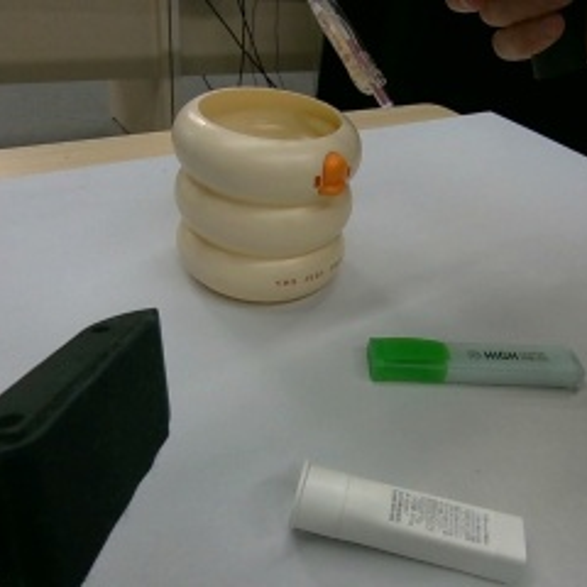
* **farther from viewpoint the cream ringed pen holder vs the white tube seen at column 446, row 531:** The cream ringed pen holder
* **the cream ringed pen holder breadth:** 9.4 centimetres
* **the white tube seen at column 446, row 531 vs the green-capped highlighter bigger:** The green-capped highlighter
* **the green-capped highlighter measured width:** 2.2 centimetres
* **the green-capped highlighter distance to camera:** 27.7 centimetres
